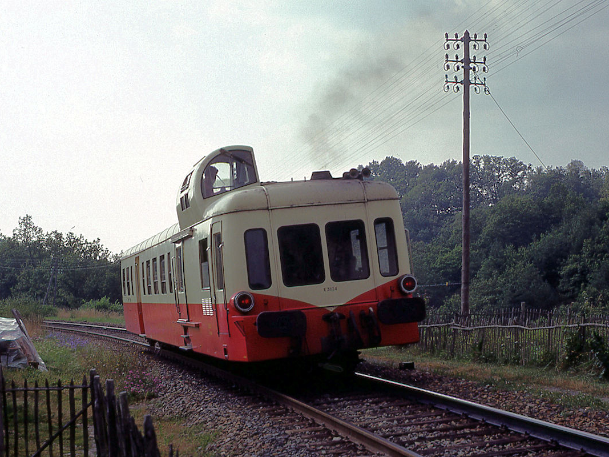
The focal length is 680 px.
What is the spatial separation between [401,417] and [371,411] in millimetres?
638

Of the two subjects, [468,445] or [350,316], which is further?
[350,316]

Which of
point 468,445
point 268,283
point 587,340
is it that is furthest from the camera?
point 587,340

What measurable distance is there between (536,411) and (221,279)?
4.58 metres

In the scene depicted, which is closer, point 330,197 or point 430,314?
point 330,197

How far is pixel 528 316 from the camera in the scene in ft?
45.7

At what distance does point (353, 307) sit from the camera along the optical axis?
9786mm

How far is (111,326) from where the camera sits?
34047 millimetres

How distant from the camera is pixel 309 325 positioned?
31.1 feet

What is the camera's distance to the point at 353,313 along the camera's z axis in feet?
31.9

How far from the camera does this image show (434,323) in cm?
1643

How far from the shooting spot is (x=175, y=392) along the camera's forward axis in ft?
36.7

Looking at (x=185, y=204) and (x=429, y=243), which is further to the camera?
(x=429, y=243)

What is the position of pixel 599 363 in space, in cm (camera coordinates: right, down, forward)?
(507, 232, 1159)

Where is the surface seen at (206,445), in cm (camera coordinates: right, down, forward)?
(-105, 232, 730)

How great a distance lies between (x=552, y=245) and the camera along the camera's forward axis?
56.2 metres

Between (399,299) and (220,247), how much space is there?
269cm

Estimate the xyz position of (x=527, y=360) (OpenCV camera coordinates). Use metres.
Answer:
(4.43, 2.61, 13.39)

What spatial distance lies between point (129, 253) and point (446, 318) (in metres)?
9.60

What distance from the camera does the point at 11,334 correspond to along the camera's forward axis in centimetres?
1353

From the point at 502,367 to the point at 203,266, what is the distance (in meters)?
6.22

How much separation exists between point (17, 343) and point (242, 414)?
6677 mm

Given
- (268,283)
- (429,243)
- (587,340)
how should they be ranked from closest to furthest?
(268,283) < (587,340) < (429,243)
